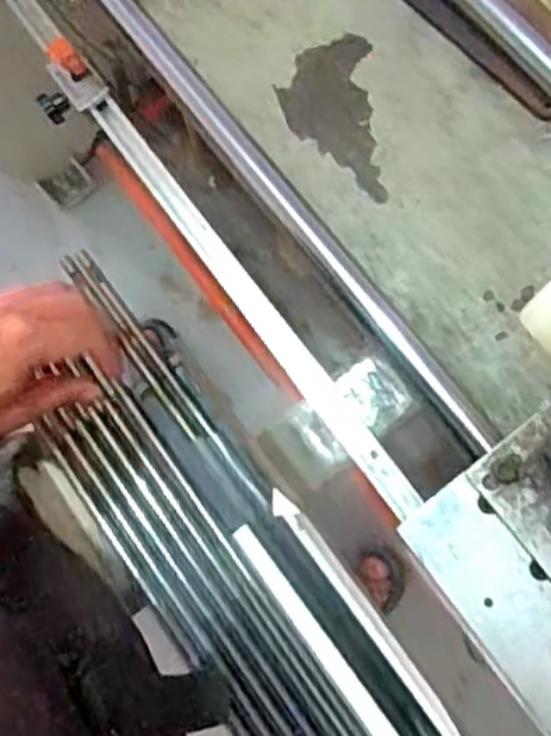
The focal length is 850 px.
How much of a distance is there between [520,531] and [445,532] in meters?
0.05

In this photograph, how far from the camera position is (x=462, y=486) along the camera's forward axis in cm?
56.2

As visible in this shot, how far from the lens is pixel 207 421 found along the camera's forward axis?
0.59m

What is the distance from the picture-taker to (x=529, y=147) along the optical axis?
0.67m

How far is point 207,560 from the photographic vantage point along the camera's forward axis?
0.60 meters

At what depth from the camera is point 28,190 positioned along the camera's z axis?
1478 millimetres

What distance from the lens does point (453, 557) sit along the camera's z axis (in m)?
0.56

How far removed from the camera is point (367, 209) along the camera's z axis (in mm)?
688

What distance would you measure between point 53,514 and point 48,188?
3.248 feet

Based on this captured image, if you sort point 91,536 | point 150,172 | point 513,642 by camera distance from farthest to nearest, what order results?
point 150,172 → point 91,536 → point 513,642

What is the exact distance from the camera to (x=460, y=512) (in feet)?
1.84

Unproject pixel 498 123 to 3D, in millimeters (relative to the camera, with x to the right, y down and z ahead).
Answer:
(185, -202, 673)

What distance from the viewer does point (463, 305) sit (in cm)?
67.0

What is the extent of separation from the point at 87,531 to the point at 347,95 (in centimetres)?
40.2

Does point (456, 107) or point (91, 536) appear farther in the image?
point (456, 107)

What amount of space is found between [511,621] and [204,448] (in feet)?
0.74

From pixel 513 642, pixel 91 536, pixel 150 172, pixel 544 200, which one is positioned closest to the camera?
pixel 513 642

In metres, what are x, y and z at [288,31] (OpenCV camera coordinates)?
(0.011, -0.300, 0.726)

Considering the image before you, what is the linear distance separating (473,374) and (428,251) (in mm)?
107

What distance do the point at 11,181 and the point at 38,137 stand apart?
112 mm

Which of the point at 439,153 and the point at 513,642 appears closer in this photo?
the point at 513,642

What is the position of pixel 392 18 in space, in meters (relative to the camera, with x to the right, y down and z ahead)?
(0.102, -0.304, 0.703)

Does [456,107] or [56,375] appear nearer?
[56,375]
